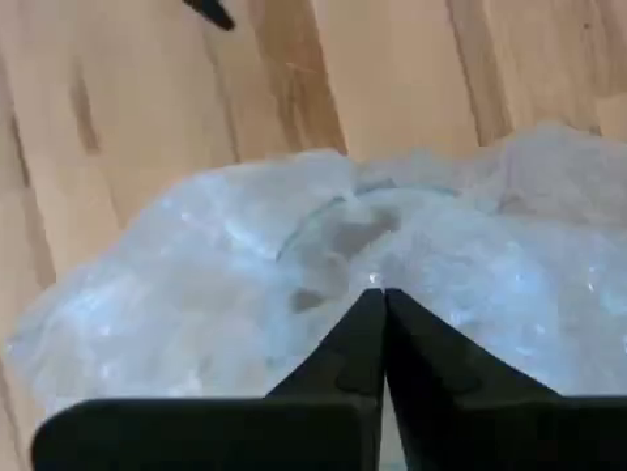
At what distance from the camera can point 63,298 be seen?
253 mm

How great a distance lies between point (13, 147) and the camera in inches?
10.09

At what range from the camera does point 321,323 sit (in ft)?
0.757

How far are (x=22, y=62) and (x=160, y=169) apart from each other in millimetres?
101

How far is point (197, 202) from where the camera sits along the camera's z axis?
0.241m

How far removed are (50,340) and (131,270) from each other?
0.063 meters

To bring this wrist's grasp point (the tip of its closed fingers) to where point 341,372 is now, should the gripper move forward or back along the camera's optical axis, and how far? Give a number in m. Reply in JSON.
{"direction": "back", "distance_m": 0.045}

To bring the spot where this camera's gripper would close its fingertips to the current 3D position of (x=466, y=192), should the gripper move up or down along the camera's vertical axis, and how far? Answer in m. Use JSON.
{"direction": "up", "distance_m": 0.042}

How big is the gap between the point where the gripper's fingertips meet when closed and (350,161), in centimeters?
13.8

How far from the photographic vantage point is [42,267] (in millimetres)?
255

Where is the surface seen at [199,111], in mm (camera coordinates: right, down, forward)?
(-63, -69, 243)

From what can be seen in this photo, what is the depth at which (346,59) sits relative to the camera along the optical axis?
23.2 cm

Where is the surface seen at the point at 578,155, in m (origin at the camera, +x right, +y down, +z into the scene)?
(0.143, -0.043, 0.217)

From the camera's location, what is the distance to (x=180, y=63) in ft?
0.799

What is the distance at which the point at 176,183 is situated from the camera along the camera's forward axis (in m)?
0.245

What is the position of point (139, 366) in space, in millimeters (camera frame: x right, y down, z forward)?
(-97, 73, 244)

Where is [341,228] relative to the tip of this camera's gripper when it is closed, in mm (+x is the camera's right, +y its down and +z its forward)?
(-4, -23, 124)

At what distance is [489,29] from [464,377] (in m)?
0.222

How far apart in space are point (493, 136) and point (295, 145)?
10.8cm

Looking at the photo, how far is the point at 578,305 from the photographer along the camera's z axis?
0.690 ft

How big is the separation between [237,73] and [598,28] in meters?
0.199

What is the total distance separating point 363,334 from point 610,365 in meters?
0.197
